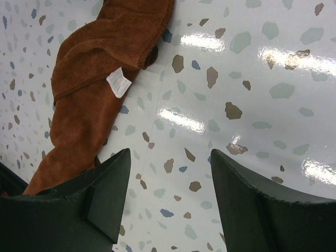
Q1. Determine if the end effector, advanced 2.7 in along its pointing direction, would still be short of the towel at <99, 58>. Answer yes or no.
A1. yes

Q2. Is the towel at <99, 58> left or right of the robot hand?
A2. left

